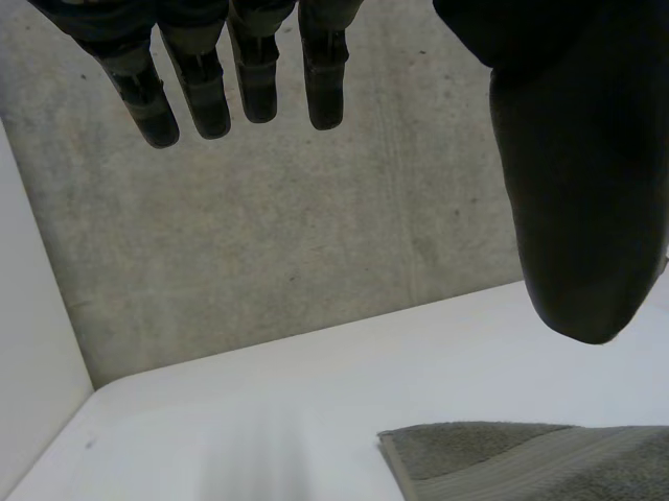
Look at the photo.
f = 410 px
Q: Work out whether the pale side wall at <31, 346> or the spot at pixel <430, 212> is the more distant one.
[A] the pale side wall at <31, 346> [B] the spot at pixel <430, 212>
A: B
Q: Report the depth value at the spot at pixel <38, 80>.
[A] 925 mm [B] 2225 mm [C] 1434 mm [D] 596 mm
A: D
Q: Out of the spot at pixel <269, 437> and the spot at pixel <441, 253>, which is closer in?
[A] the spot at pixel <269, 437> [B] the spot at pixel <441, 253>
A: A
Q: Looking at this photo, what's the depth of the spot at pixel <179, 286>?
[A] 313 mm [B] 679 mm
A: B
Q: Looking at this photo, what's the depth of the spot at pixel <65, 277>?
[A] 1055 mm [B] 649 mm
A: B
Q: Find the distance between the spot at pixel <471, 170> and the camera.
[A] 293 mm [B] 459 mm [C] 721 mm [D] 1131 mm
A: C
